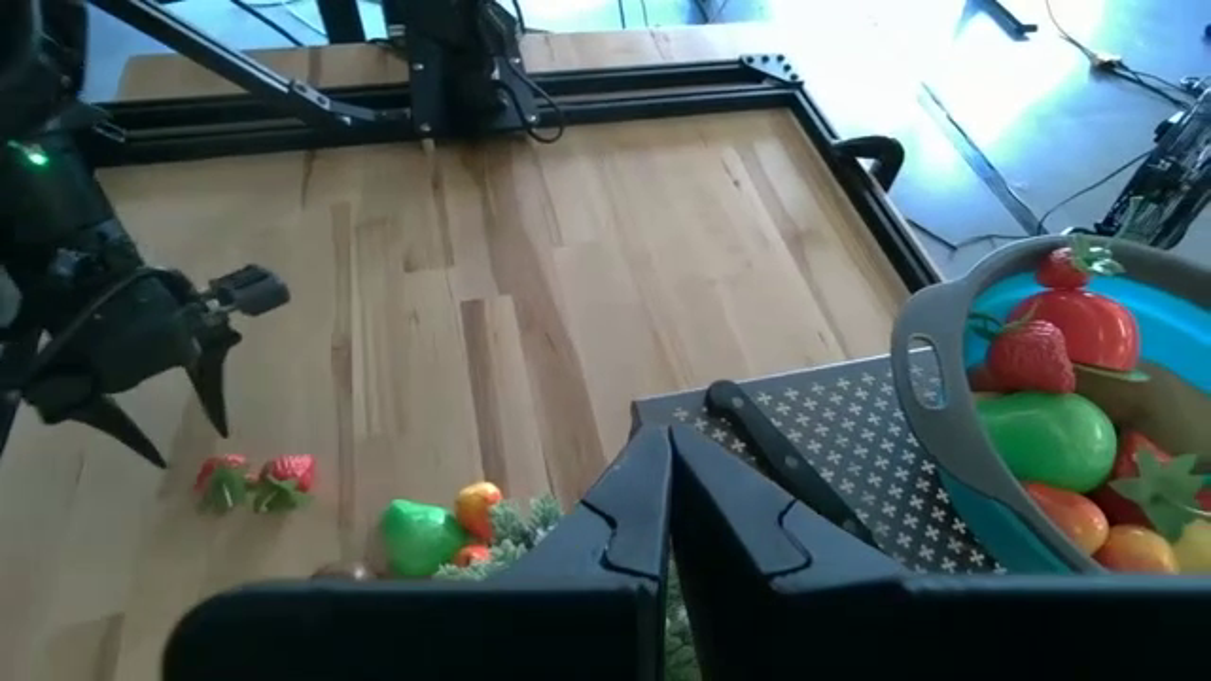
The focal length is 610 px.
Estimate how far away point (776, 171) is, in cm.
65.3
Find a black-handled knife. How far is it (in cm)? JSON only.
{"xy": [771, 447], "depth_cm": 30.4}
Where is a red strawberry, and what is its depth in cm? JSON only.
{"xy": [1028, 362], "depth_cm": 26.6}
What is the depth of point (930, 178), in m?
2.05
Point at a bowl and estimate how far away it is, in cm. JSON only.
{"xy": [1162, 290], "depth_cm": 31.0}
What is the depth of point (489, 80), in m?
0.62
